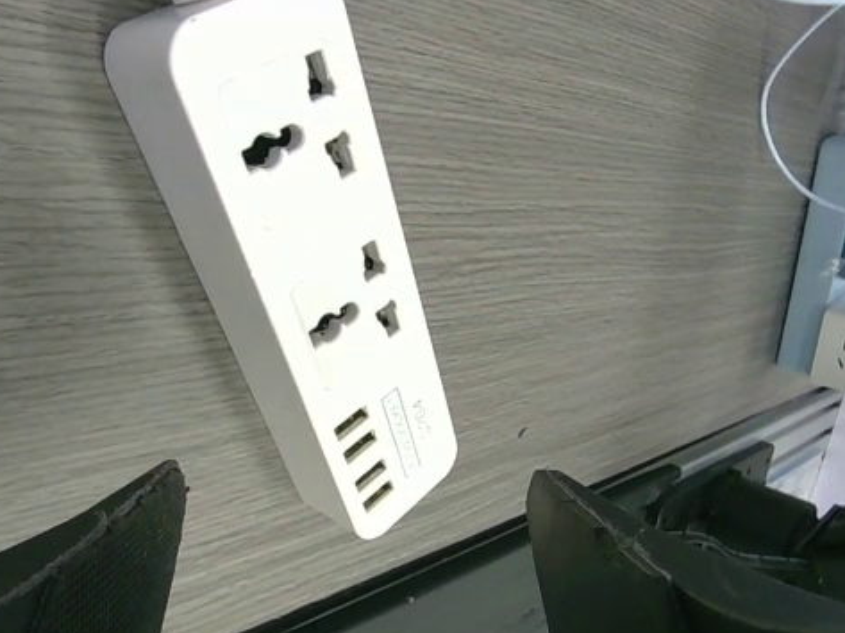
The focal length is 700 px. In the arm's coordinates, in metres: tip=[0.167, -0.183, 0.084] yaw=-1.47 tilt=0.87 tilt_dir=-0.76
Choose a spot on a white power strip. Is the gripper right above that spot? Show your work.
White power strip: at (242, 92)
Spot straight below the gripper: (190, 386)
Gap right in the image: about 0.001 m
Gap up in the image: about 0.076 m
Image right, in the arm's axes = (cos(yaw), sin(yaw)) = (cos(-1.47), sin(-1.47)) = (0.101, -0.995)
Image up, in the arm's axes = (-sin(yaw), cos(yaw)) = (0.995, 0.101)
Move = gap right * image right + gap up * image up = 0.001 * (0.101, -0.995) + 0.076 * (0.995, 0.101) = (0.076, 0.007) m
Goal = tip + move = (0.167, -0.183) + (0.076, 0.007) = (0.243, -0.176) m
Distance to move = sqrt(0.076^2 + 0.007^2) = 0.076 m
Lined up (within 0.02 m)? 0.076 >= 0.02, so no
